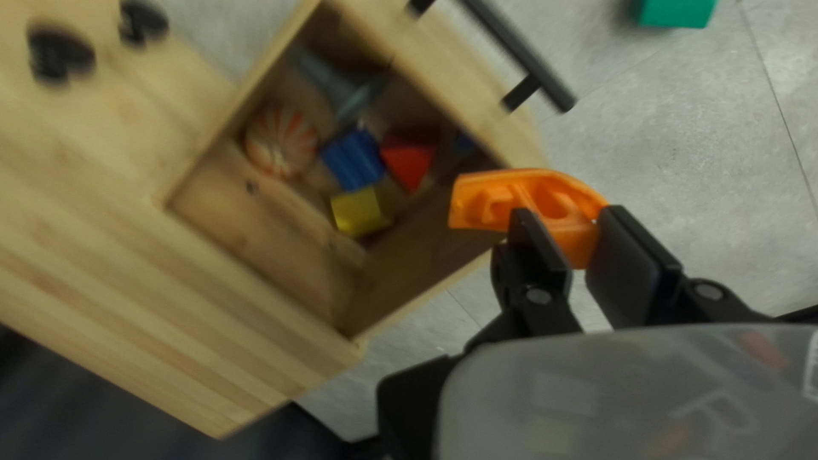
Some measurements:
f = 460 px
1. What 3D move in camera directions (left/right, up/down, forward/back) takes the red block at x=409, y=156 to the position of the blue block at x=353, y=160?
A) 4.2 cm to the right, 0.0 cm down and 1.7 cm forward
B) 4.2 cm to the left, 0.0 cm down and 1.7 cm forward
B
2. For the striped ball, the stationary target, which direction must the red block at x=409, y=156 be moved horizontally in the image?
A) left
B) right
A
3. With the gripper fingers opening to 3 cm, is the yellow block at x=359, y=212 too wide to fit between them?
A) No
B) Yes
B
4. What is the camera-frame offset (left/right, up/down, forward/back) of the open drawer at x=387, y=298 relative to the yellow block at x=359, y=212?
A) 2.5 cm to the right, 6.0 cm up and 6.1 cm back
B) 2.5 cm to the left, 6.0 cm down and 6.1 cm back
C) 2.5 cm to the left, 6.0 cm up and 6.1 cm back
D) 2.5 cm to the right, 6.0 cm down and 6.1 cm back
D
5. In this photo, which way must the open drawer at x=387, y=298 travel vertically to reach the striped ball: up or down?
A) down
B) up
B
